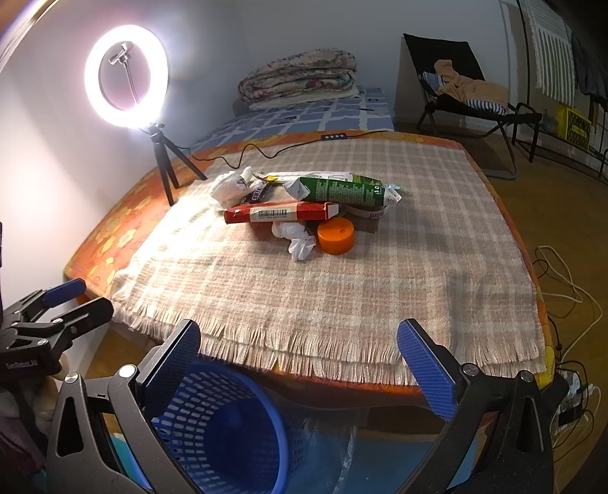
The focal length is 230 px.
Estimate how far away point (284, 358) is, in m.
0.213
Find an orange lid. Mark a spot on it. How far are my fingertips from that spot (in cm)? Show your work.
Where the fingertips would meet: at (301, 316), depth ≈ 12.9 cm
Orange lid: at (336, 236), depth ≈ 27.7 cm
Forward = object depth - fingertip depth = 27.7 - 12.9 = 14.8 cm
Right of the fingertips ≈ 4.4 cm
Down from the fingertips ≈ -5.5 cm
Distance = √(forward² + right² + down²) = √(14.8² + 4.4² + (-5.5)²) = 16.4 cm
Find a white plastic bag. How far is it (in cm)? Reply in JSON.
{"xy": [228, 186], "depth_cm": 36.5}
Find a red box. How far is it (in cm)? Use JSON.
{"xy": [281, 213], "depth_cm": 29.0}
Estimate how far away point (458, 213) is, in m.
0.299
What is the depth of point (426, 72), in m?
0.974
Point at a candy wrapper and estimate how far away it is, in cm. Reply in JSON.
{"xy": [258, 194], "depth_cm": 40.2}
